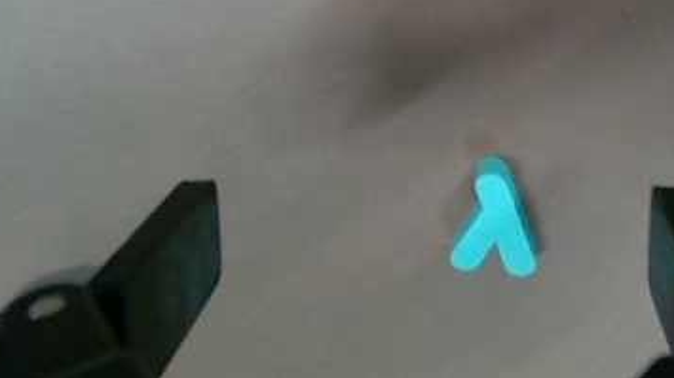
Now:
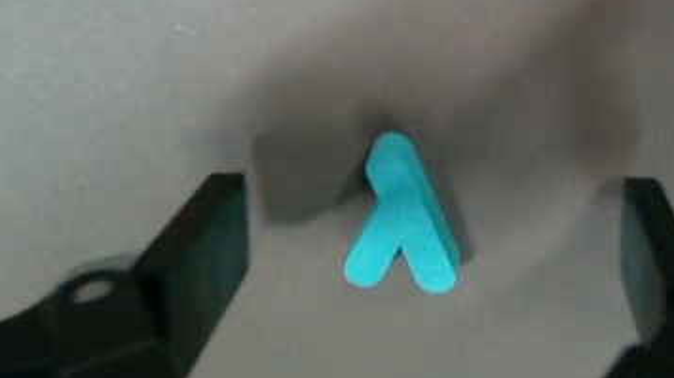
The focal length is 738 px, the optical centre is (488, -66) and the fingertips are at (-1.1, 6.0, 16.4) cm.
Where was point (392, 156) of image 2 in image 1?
[495, 177]
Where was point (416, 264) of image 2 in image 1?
[506, 254]
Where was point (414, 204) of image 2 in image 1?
[509, 211]
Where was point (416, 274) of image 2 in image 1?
[506, 261]
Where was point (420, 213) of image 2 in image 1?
[512, 217]
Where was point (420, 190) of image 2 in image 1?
[513, 200]
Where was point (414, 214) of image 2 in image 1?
[508, 218]
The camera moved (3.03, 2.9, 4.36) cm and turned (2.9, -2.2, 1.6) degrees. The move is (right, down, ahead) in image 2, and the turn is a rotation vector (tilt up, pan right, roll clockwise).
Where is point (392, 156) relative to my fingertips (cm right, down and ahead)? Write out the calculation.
Same point in image 1: (495, 177)
Lens distortion: small
Without the rotation = (495, 177) rotated by (-2.9, 2.2, -1.6) degrees = (531, 219)
Parallax in x = 531 - 392 = 139 px
Pixels from centre = 531 - 488 = 43 px
Depth = (focal length * move right - pixels from centre * move ahead) / parallax = (738 * 3.03 - 43 * 4.36) / 139 = (2236.14 - 187.48) / 139 = 2048.66 / 139 = 14.7 cm
Right of the camera = (x - centre x) * depth / focal length = (392 - 488) * 14.7 / 738 = -1.9 cm
Down from the camera = (y - centre y) * depth / focal length = (156 - (-66)) * 14.7 / 738 = 4.4 cm
Offset = (right, down, depth) - fingertips = (-1.9, 4.4, 14.7) - (-1.1, 6.0, 16.4) = (-0.8, -1.6, -1.7) cm
Is that point where the fingertips would close? maybe
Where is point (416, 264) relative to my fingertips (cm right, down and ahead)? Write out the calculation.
Same point in image 1: (506, 254)
Lens distortion: small
Without the rotation = (506, 254) rotated by (-2.9, 2.2, -1.6) degrees = (545, 299)
Parallax in x = 545 - 416 = 129 px
Pixels from centre = 545 - 488 = 57 px
Depth = (focal length * move right - pixels from centre * move ahead) / parallax = (738 * 3.03 - 57 * 4.36) / 129 = (2236.14 - 248.52) / 129 = 1987.62 / 129 = 15.4 cm
Right of the camera = (x - centre x) * depth / focal length = (416 - 488) * 15.4 / 738 = -1.5 cm
Down from the camera = (y - centre y) * depth / focal length = (264 - (-66)) * 15.4 / 738 = 6.9 cm
Offset = (right, down, depth) - fingertips = (-1.5, 6.9, 15.4) - (-1.1, 6.0, 16.4) = (-0.4, 0.9, -1.0) cm
Is that point where the fingertips would close? yes
